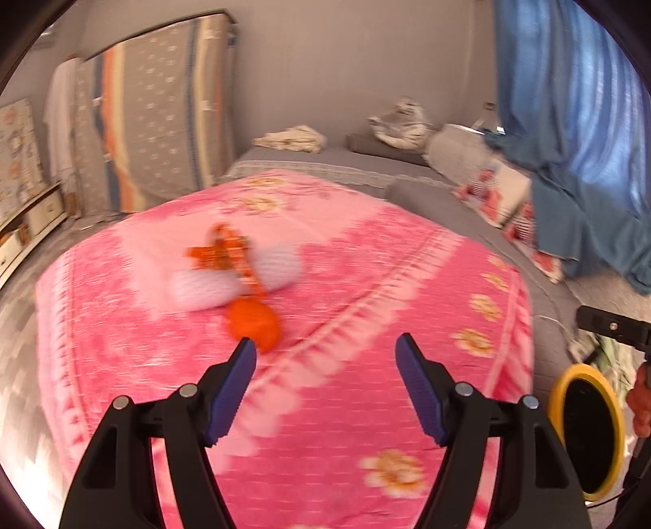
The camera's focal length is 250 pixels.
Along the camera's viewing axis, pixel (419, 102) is 185.4cm out.
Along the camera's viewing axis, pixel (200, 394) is 6.9cm out.
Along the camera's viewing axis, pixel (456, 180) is 161.1cm out.
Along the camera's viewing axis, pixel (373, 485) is 13.1cm out.
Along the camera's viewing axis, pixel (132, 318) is 22.7cm out.
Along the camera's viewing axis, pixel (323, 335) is 25.5cm out.
